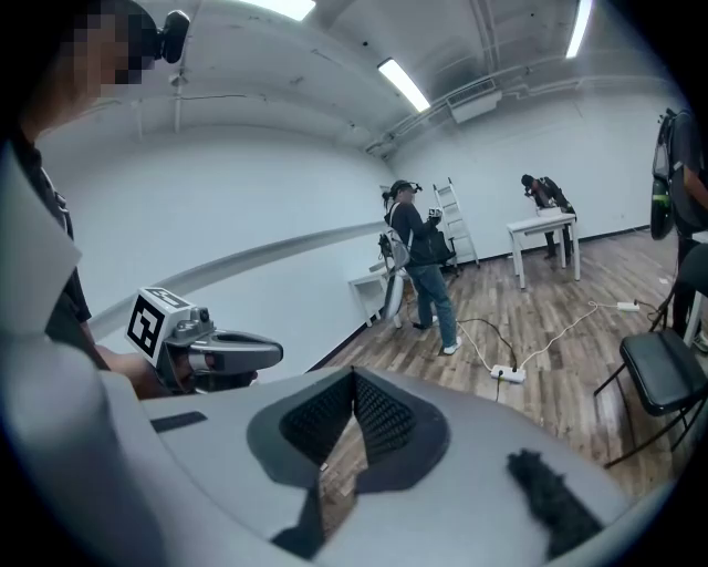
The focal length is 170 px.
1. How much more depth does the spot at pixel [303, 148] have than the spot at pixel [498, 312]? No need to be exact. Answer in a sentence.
The spot at pixel [303, 148] sits deeper in the scene than the spot at pixel [498, 312], by 0.5 meters.
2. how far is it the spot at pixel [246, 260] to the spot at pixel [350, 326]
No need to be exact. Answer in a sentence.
The real-world distance between the spot at pixel [246, 260] and the spot at pixel [350, 326] is approximately 1.5 meters.
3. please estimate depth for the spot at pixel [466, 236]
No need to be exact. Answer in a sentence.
From where the picture was taken, the spot at pixel [466, 236] is about 3.2 meters away.
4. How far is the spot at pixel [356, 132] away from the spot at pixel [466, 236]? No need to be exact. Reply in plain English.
Straight-line distance, the spot at pixel [356, 132] to the spot at pixel [466, 236]: 3.0 meters.
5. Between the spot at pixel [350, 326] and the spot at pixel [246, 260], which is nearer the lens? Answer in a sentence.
When the spot at pixel [246, 260] and the spot at pixel [350, 326] are compared by distance to the camera, the closer is the spot at pixel [246, 260].
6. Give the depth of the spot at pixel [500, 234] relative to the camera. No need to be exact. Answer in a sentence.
Relative to the camera, the spot at pixel [500, 234] sits at a depth of 2.8 meters.
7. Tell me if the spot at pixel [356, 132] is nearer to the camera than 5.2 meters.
Yes.
